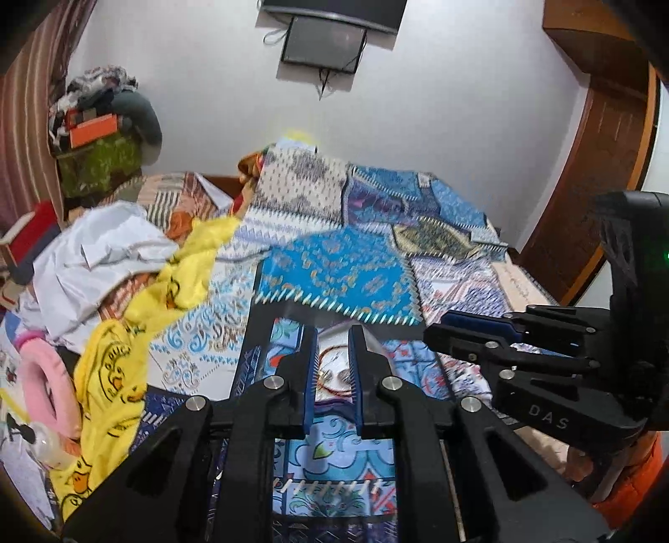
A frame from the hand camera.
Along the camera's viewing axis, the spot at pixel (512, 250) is 205 cm out.
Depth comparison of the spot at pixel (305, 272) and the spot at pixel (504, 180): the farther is the spot at pixel (504, 180).
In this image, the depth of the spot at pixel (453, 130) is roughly 135 cm.
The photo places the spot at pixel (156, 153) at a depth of 122 cm.
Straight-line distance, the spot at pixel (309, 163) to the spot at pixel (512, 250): 227 cm.
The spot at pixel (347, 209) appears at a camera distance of 65 cm.
